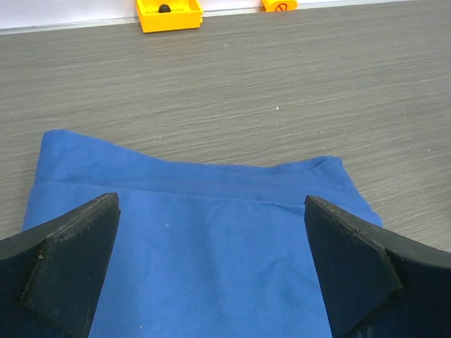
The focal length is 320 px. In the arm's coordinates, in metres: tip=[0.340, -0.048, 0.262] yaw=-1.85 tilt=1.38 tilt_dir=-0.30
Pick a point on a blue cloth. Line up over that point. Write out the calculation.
Blue cloth: at (210, 276)
Where the gripper would land: (193, 270)
Offset right in the picture: about 0.017 m
Offset up in the picture: about -0.005 m
Picture right, in the arm's axes = (cos(yaw), sin(yaw)) = (cos(-1.85), sin(-1.85)) = (-0.276, -0.961)
Picture up, in the arm's axes = (-sin(yaw), cos(yaw)) = (0.961, -0.276)
Move = offset right * picture right + offset up * picture up = 0.017 * (-0.276, -0.961) + (-0.005) * (0.961, -0.276) = (-0.009, -0.015) m
Target = tip + move = (0.340, -0.048) + (-0.009, -0.015) = (0.331, -0.063) m
Distance to move = sqrt((-0.009)^2 + (-0.015)^2) = 0.017 m
Lined up before the move (within 0.02 m)? 0.017 < 0.02, so yes
